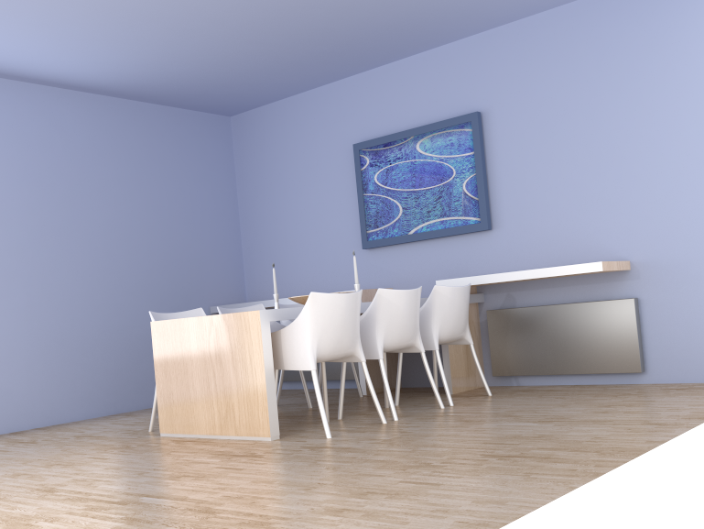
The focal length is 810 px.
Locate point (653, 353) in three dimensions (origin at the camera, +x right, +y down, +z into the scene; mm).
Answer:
(2025, 597, 5377)

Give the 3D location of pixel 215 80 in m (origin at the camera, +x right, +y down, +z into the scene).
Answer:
(-1.14, -1.53, 6.89)

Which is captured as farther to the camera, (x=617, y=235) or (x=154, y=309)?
(x=154, y=309)

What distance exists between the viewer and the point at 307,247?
7.46 m

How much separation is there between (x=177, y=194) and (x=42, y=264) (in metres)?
1.49

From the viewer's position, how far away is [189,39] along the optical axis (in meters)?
5.89

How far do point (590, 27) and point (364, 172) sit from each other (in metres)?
2.17

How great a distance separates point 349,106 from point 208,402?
10.8ft

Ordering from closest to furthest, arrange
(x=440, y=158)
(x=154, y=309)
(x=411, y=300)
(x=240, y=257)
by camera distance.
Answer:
(x=411, y=300)
(x=440, y=158)
(x=154, y=309)
(x=240, y=257)

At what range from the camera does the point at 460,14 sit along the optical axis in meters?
5.81

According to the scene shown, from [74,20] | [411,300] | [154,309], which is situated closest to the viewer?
[411,300]

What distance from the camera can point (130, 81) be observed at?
6.72 m

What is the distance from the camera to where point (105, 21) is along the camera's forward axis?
5426 mm

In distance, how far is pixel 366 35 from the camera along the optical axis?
6.09 meters

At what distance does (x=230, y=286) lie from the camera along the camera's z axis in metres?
7.87

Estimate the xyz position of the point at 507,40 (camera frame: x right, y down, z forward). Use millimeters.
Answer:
(1162, -1663, 6089)

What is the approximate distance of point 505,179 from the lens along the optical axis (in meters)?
6.11

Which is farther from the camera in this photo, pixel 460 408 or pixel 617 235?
pixel 617 235

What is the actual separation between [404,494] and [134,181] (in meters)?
5.06

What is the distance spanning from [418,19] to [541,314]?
2.28 m

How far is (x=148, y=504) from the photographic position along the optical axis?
3.08 meters

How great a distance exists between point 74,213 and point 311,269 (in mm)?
2073

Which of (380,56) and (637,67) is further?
(380,56)
